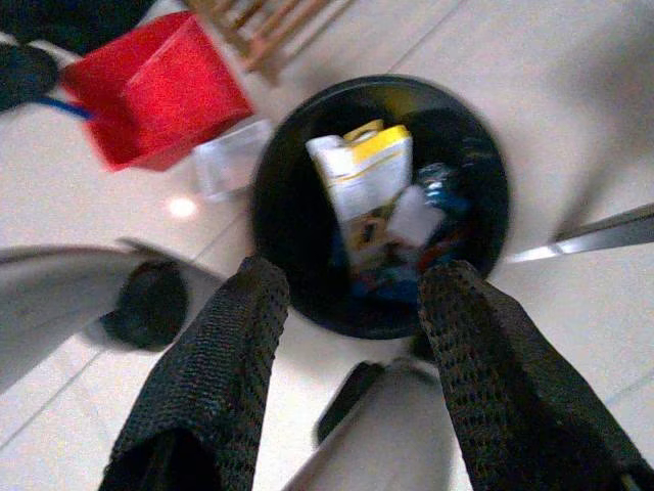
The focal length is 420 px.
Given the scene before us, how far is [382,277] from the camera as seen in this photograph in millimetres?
541

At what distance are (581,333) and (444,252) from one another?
234mm

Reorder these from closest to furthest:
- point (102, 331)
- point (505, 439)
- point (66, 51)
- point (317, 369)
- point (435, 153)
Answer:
point (505, 439) < point (102, 331) < point (435, 153) < point (317, 369) < point (66, 51)

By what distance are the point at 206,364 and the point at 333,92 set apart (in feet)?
1.334

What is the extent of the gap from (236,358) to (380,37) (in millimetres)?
724

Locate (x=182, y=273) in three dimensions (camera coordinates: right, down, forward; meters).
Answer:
(-0.144, 0.031, 0.411)

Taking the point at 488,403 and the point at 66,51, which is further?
the point at 66,51

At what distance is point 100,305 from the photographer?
1.058 feet

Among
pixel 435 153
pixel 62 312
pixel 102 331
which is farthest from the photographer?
pixel 435 153

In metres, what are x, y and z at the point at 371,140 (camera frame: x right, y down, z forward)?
(0.051, -0.117, 0.479)

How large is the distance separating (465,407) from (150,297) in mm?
334

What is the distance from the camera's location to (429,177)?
20.79 inches

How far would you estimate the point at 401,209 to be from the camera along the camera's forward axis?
1.726 feet

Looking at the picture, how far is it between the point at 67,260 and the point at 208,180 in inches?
17.20

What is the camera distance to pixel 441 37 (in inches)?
25.92

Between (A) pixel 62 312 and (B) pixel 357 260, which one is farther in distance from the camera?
(B) pixel 357 260

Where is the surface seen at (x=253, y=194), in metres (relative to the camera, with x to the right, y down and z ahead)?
(-0.080, -0.051, 0.450)

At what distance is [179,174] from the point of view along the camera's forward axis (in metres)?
0.780

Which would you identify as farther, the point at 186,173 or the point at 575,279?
the point at 186,173

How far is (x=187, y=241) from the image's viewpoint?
2.519 feet

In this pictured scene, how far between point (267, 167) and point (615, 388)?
1.754 ft

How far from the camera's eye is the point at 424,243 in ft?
1.720

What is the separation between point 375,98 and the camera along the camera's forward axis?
1.455 ft
